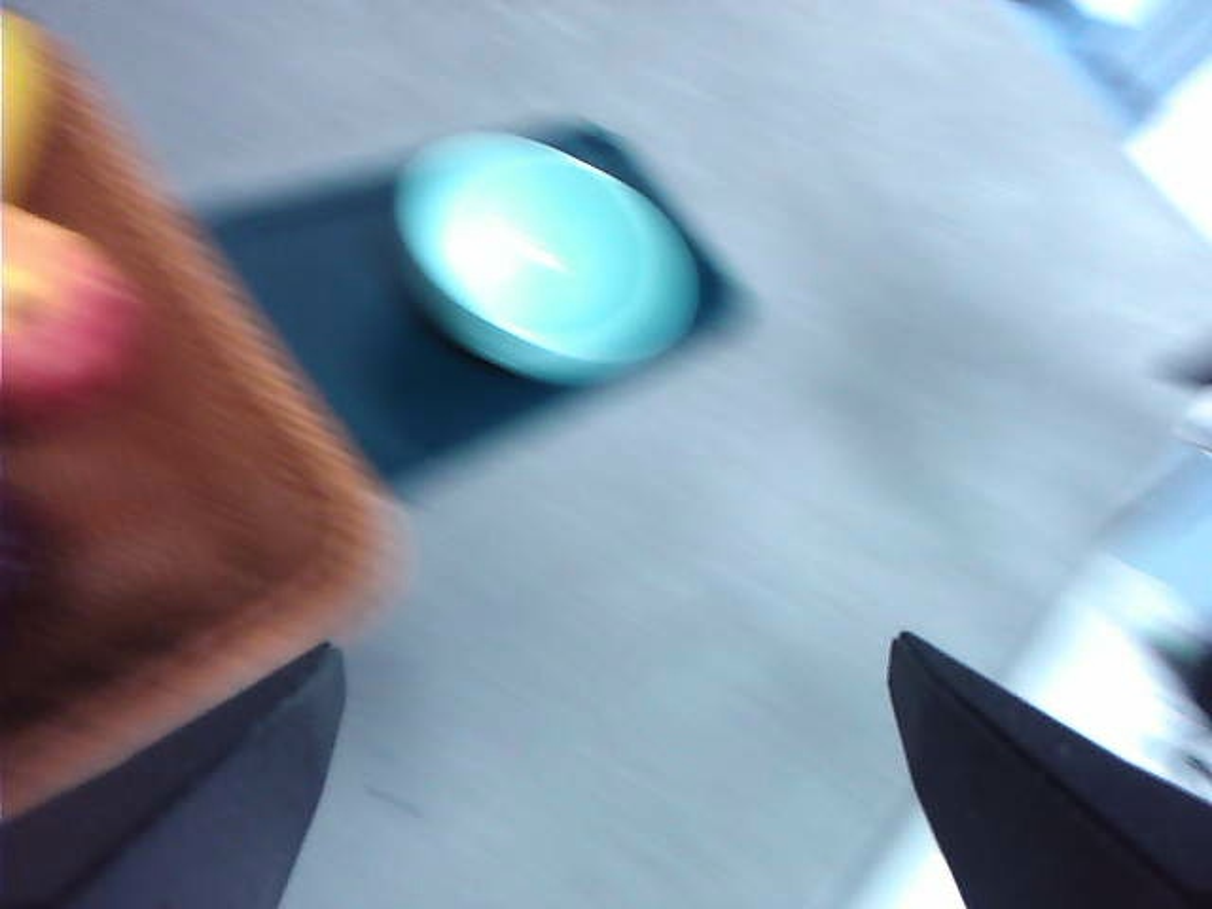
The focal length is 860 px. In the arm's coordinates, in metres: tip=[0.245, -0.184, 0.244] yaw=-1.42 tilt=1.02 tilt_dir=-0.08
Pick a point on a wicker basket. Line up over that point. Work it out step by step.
Wicker basket: pixel (203, 506)
Where the gripper would land: (403, 901)
Offset right in the picture ≈ -0.094 m
Offset up in the picture ≈ 0.123 m
Picture right, in the arm's axes = (cos(yaw), sin(yaw)) = (cos(-1.42), sin(-1.42)) = (0.150, -0.989)
Picture up, in the arm's axes = (-sin(yaw), cos(yaw)) = (0.989, 0.150)
Move = offset right · picture right + offset up · picture up = -0.094 · (0.150, -0.989) + 0.123 · (0.989, 0.150) = (0.108, 0.111) m
Goal = tip + move = (0.245, -0.184) + (0.108, 0.111) = (0.353, -0.073) m
Length of the move = √(0.108² + 0.111²) = 0.155 m
Already lined up (within 0.02 m)? 0.155 ≥ 0.02, so no
